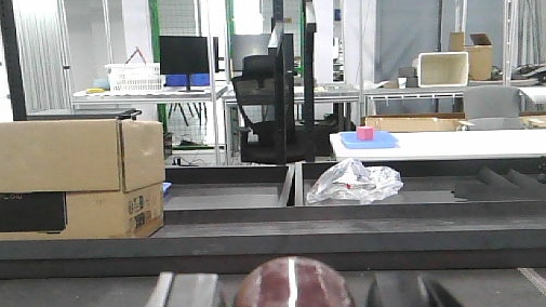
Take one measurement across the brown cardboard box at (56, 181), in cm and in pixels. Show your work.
Actual size ~ 21.6 cm
Edges: (55, 121), (57, 238)
Size in the image = sqrt((57 - 55)**2 + (238 - 121)**2) = 117 px
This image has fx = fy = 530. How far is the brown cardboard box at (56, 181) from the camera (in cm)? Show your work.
Depth = focal length * actual size / size in the image = 530 * 21.6 / 117 = 97.8 cm
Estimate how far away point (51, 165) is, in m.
0.968
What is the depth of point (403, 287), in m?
0.103
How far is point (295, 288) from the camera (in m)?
0.102
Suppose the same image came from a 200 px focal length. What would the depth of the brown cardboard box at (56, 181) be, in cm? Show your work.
Depth = focal length * actual size / size in the image = 200 * 21.6 / 117 = 36.9 cm
